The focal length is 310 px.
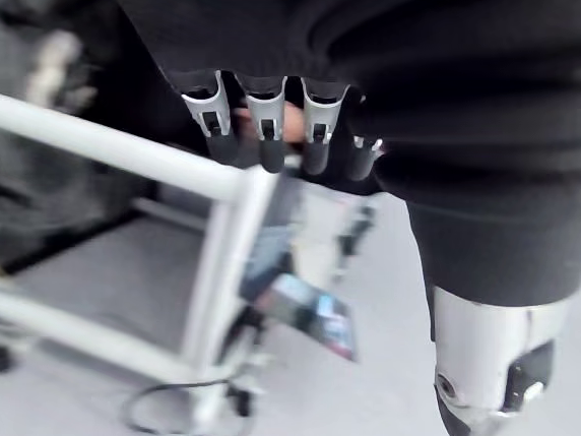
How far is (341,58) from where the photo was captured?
0.068 m

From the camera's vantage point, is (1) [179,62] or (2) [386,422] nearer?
(1) [179,62]

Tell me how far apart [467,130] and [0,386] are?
794 millimetres

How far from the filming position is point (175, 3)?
0.068 m

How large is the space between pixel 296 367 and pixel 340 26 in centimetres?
80.7

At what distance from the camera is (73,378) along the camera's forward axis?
588 mm

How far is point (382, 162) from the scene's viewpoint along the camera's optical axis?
88mm

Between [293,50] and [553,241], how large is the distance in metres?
0.074

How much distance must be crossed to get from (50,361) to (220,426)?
1.196 ft

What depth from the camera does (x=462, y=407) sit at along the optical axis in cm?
13.3

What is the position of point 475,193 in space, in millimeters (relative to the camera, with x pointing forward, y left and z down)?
(66, -40, -5)

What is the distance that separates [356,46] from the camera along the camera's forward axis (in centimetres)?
6.3

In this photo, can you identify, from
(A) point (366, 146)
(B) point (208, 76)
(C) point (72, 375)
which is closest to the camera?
(B) point (208, 76)

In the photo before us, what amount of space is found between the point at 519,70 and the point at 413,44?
18 mm

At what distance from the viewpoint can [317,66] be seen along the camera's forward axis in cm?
7.6

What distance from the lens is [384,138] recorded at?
0.077m

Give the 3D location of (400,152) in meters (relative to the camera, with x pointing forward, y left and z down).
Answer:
(0.080, -0.029, -0.017)

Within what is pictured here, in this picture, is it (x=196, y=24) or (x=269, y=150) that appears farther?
(x=269, y=150)

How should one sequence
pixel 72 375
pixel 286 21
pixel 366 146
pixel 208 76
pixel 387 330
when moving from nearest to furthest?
pixel 286 21, pixel 208 76, pixel 366 146, pixel 72 375, pixel 387 330

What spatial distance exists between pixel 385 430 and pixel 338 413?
0.109 meters

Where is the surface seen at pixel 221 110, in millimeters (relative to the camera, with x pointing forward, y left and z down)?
(128, 28, -44)

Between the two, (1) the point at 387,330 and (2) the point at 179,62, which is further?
(1) the point at 387,330

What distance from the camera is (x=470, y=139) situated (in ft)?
0.204
